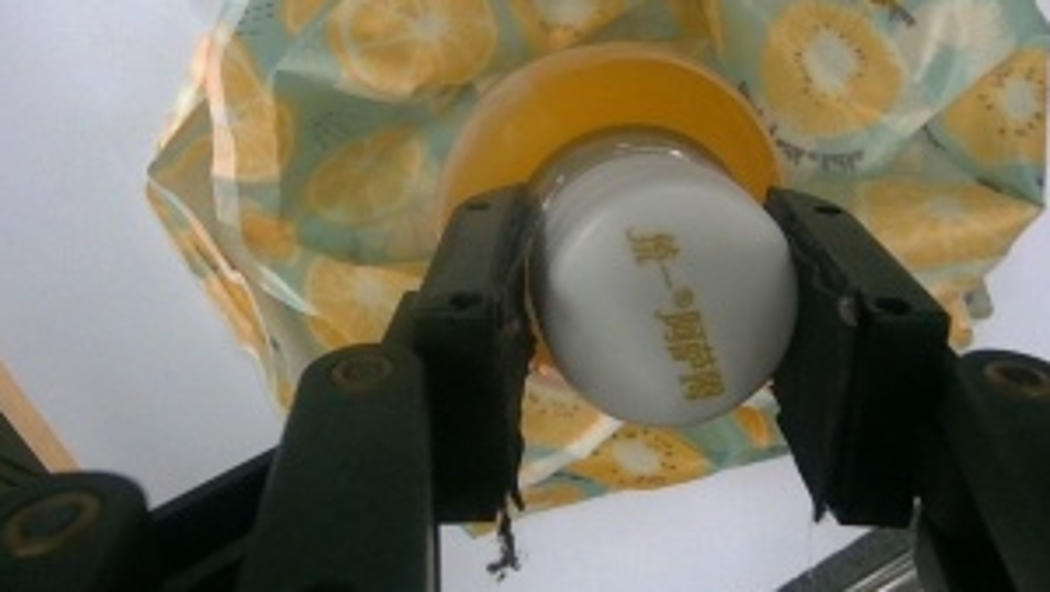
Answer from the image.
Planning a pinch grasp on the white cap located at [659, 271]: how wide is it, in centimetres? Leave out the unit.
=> 3.2
